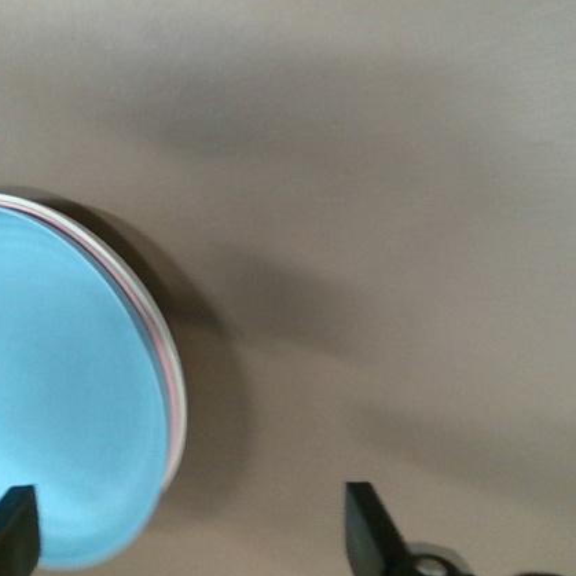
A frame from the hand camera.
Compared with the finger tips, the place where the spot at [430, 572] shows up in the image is lower.
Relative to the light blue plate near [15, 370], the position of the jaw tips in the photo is lower.
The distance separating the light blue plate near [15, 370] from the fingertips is 199mm.
